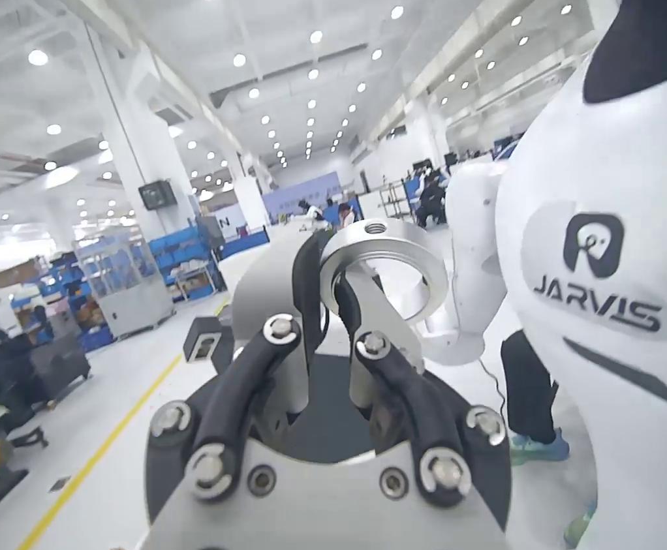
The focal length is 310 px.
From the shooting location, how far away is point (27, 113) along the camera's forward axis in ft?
16.890

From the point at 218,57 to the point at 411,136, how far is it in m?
4.755

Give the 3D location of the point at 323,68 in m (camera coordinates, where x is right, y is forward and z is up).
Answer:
(-0.237, 7.087, 4.880)

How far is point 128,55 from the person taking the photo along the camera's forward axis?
15.541ft

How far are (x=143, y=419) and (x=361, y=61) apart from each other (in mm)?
8039

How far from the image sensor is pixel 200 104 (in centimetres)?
660.2

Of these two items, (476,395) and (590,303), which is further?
(476,395)

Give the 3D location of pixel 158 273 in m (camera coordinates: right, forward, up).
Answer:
(-3.628, 6.342, 0.024)

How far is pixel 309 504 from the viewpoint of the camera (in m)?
0.057

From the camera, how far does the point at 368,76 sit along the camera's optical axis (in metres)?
7.590

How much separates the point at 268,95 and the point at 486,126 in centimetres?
541.6

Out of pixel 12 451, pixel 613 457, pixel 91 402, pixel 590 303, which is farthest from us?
pixel 91 402

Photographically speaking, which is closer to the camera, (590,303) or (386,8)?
(590,303)

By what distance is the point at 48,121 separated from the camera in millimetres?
5457

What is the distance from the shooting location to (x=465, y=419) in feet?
0.241

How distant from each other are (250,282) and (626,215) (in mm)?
162

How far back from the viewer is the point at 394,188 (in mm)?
7280

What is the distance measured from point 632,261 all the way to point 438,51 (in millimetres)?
8956

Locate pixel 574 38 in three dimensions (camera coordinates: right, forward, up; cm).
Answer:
(448.3, 532.5, 437.3)

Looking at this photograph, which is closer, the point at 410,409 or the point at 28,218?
the point at 410,409

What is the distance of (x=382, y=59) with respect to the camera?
282.97 inches

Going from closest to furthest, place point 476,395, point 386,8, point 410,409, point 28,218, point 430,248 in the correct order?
point 410,409, point 430,248, point 476,395, point 386,8, point 28,218

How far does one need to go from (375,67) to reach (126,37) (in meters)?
5.379
